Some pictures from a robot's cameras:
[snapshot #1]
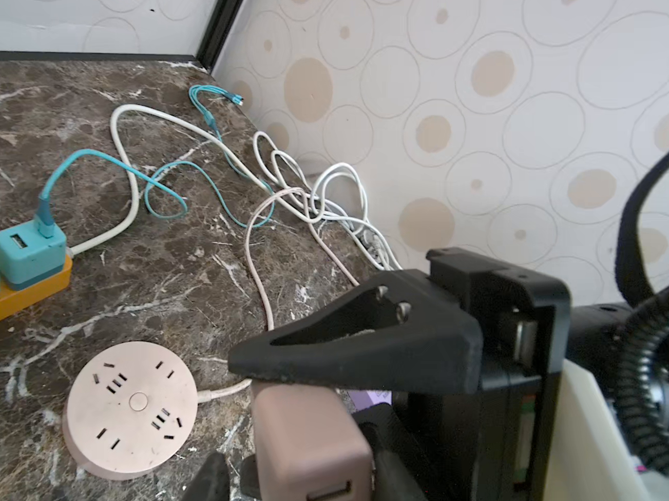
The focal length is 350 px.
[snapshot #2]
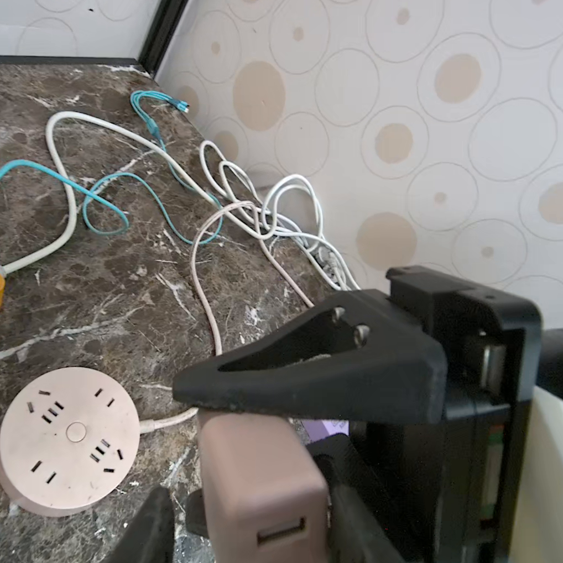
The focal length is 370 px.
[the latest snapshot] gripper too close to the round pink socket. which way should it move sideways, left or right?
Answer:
right
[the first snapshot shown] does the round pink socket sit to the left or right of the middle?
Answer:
left
